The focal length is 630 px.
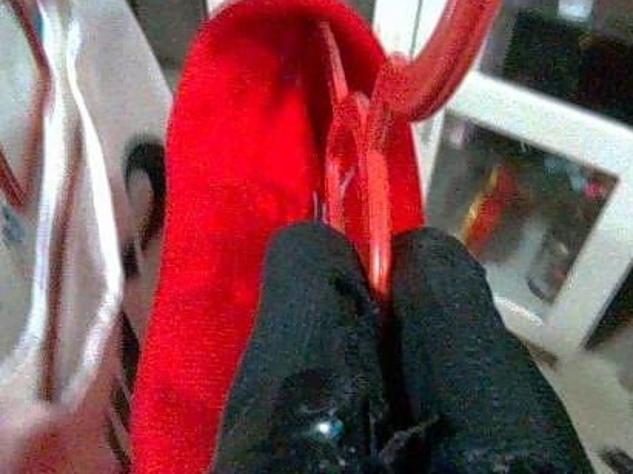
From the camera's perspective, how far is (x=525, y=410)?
62 millimetres

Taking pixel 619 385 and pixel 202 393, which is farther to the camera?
pixel 619 385

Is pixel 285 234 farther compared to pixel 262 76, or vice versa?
pixel 262 76

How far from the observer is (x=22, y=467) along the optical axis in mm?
185

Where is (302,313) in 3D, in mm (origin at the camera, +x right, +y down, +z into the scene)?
(-2, 8, 70)

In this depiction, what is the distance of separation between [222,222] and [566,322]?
2.874 ft

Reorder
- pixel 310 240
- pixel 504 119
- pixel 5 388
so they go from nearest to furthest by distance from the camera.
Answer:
1. pixel 310 240
2. pixel 5 388
3. pixel 504 119

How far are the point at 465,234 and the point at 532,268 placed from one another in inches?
4.36

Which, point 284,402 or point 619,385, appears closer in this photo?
point 284,402

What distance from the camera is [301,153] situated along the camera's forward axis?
17.0 cm

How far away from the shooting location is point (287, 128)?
0.169 m

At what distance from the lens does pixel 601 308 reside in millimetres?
883

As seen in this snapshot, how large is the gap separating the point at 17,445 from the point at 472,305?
0.159 meters

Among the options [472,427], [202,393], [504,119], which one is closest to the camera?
[472,427]

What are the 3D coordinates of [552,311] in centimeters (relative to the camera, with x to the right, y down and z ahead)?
(35.0, 11.0, 93.7)

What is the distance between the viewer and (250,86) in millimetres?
165

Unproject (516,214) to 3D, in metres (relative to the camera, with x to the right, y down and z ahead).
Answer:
(0.292, -0.033, 0.915)

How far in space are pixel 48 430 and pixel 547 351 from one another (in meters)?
0.916

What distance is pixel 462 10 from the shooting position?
6.4 cm

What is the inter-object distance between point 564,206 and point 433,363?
84.9 centimetres

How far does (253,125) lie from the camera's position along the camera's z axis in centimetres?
16.7

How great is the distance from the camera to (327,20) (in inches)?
6.05

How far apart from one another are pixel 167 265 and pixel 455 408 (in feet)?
0.326
